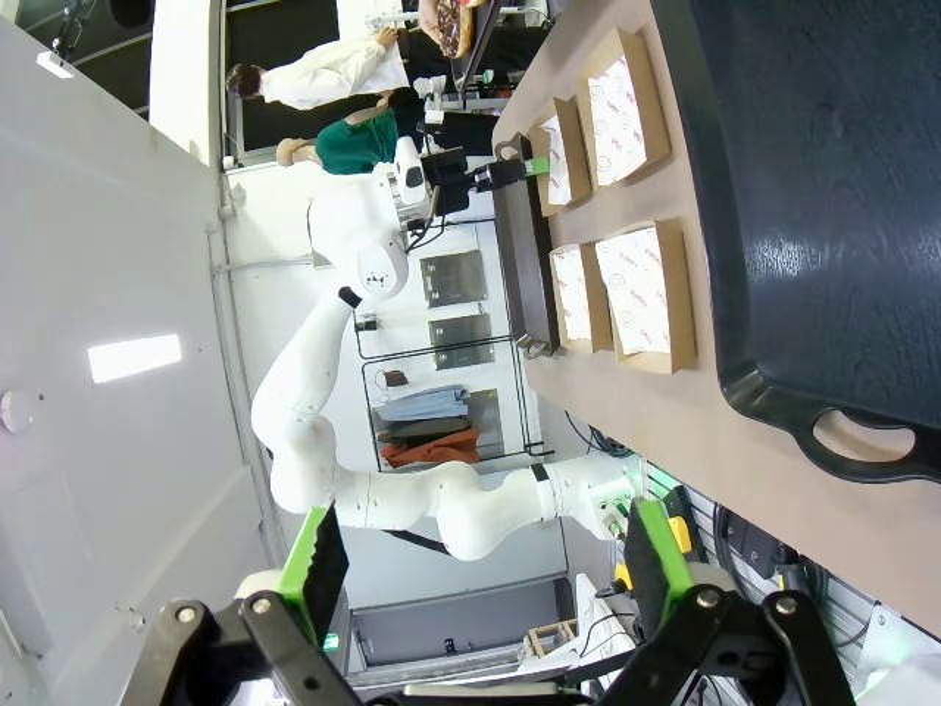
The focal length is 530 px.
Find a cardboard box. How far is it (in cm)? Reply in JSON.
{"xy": [619, 44], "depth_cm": 43.8}
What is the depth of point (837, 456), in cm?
26.0
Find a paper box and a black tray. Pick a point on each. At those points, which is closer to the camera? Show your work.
Paper box: at (641, 261), depth ~ 49.9 cm
Black tray: at (809, 102), depth ~ 25.7 cm
Compare the depths: 25.7 < 49.9
Answer: black tray
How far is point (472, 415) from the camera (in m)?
4.433
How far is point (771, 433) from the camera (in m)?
0.368
